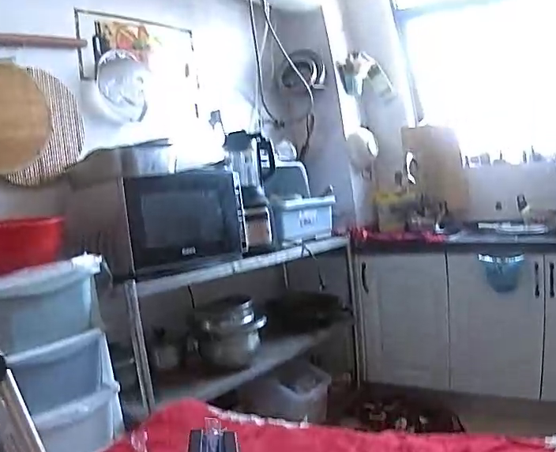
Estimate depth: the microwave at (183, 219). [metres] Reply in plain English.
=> About 1.35 m.
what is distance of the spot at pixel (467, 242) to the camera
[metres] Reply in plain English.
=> I'd estimate 1.83 m.
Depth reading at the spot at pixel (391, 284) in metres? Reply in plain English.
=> Estimated at 2.04 m.
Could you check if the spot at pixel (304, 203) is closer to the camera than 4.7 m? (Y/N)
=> Y.
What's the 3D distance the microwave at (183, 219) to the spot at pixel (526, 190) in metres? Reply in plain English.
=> Around 1.70 m, point to point.
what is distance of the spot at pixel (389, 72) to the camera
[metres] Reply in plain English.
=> It's 2.53 m away.
